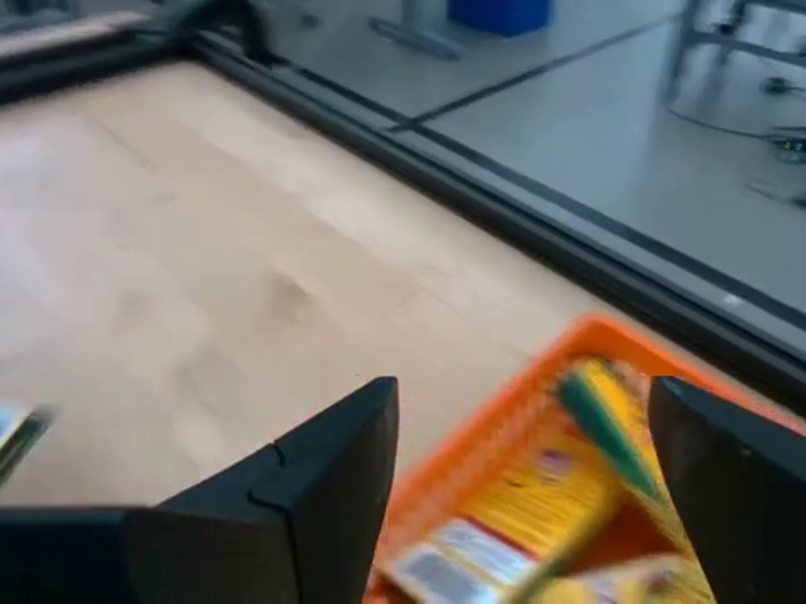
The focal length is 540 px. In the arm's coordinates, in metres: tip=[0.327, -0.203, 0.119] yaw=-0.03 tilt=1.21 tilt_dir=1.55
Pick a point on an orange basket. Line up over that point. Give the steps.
Orange basket: pixel (523, 416)
Going straight down, the gripper lands at: (507, 568)
Gap right in the picture ≈ 0.007 m
Gap up in the picture ≈ 0.053 m
Picture right, in the arm's axes = (cos(yaw), sin(yaw)) = (cos(-0.03), sin(-0.03)) = (1.000, -0.030)
Picture up, in the arm's axes = (-sin(yaw), cos(yaw)) = (0.030, 1.000)
Move = gap right · picture right + gap up · picture up = 0.007 · (1.000, -0.030) + 0.053 · (0.030, 1.000) = (0.009, 0.053) m
Target = tip + move = (0.327, -0.203) + (0.009, 0.053) = (0.336, -0.150) m
Length of the move = √(0.009² + 0.053²) = 0.054 m
Lined up already (within 0.02 m)? 0.054 ≥ 0.02, so no
